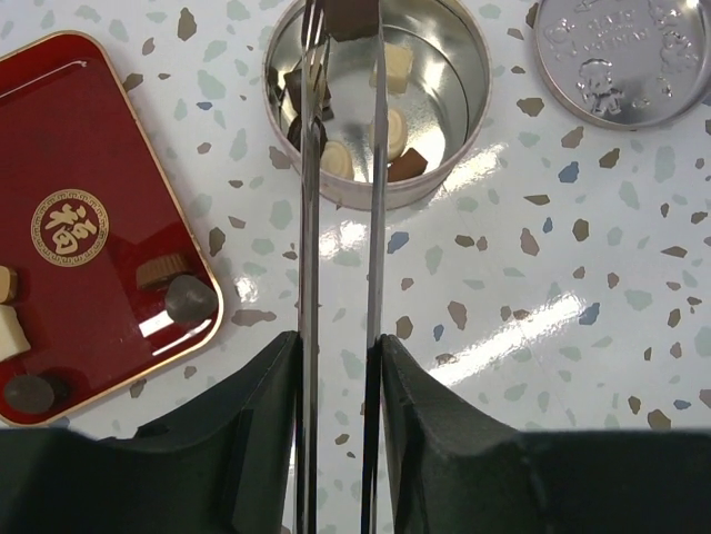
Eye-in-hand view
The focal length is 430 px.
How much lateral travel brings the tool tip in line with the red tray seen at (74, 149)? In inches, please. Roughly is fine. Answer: Around 8 in left.
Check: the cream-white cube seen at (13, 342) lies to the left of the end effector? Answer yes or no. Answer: Yes.
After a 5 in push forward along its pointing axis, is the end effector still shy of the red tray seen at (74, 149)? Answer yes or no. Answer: Yes.
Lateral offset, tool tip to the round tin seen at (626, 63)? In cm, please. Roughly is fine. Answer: 20 cm right, roughly.
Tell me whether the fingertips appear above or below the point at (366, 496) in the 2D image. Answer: In the 2D image, the fingertips are above the point at (366, 496).
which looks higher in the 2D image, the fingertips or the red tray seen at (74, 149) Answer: In the 2D image, the red tray seen at (74, 149) appears higher than the fingertips.
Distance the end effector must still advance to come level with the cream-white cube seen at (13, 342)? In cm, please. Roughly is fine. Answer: The cream-white cube seen at (13, 342) is 7 cm ahead.
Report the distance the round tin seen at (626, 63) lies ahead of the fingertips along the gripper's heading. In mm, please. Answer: Roughly 242 mm.
